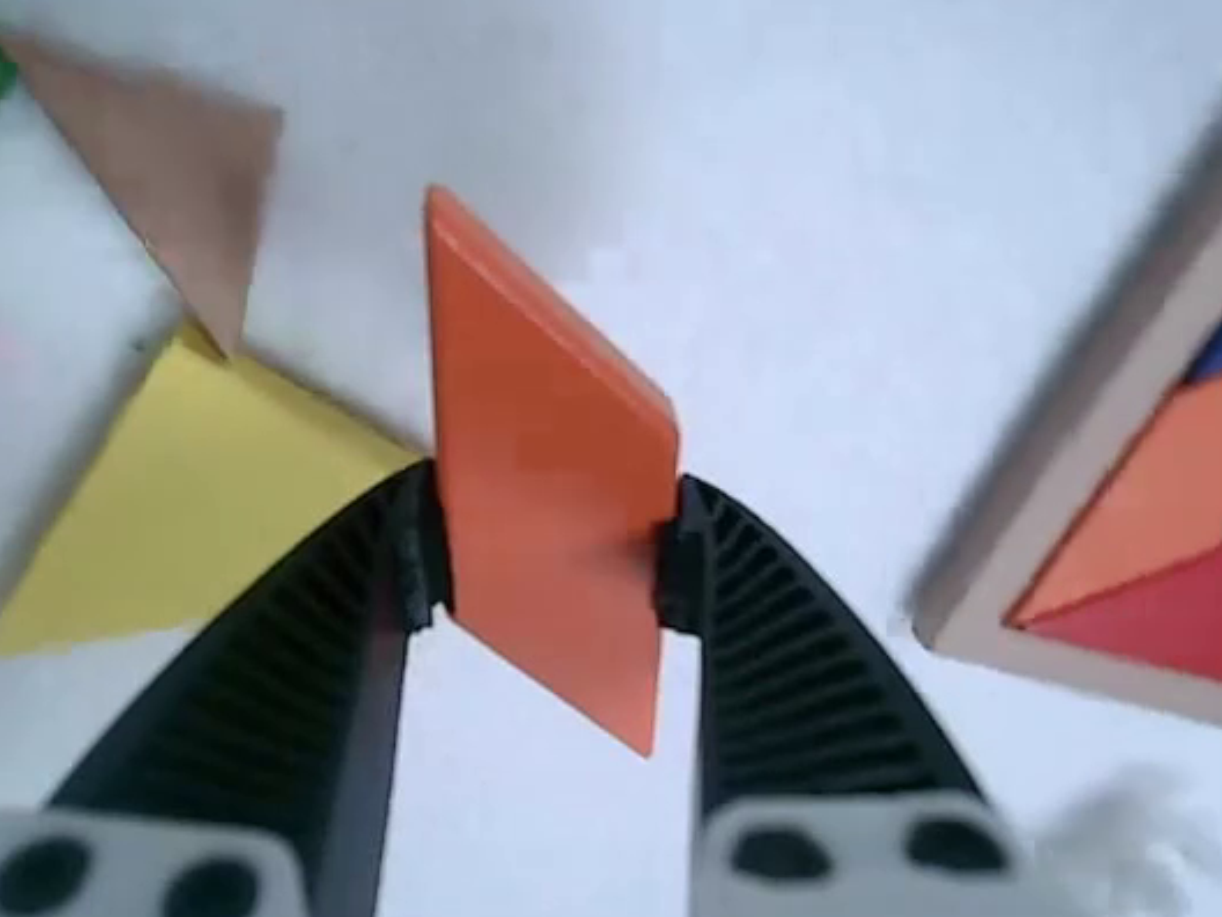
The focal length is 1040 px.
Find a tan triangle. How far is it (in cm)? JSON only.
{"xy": [163, 165], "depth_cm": 13.0}
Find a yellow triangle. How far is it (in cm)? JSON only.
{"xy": [186, 501], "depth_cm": 15.2}
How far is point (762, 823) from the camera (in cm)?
7.9
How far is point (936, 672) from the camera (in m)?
0.20
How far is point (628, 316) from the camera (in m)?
0.15
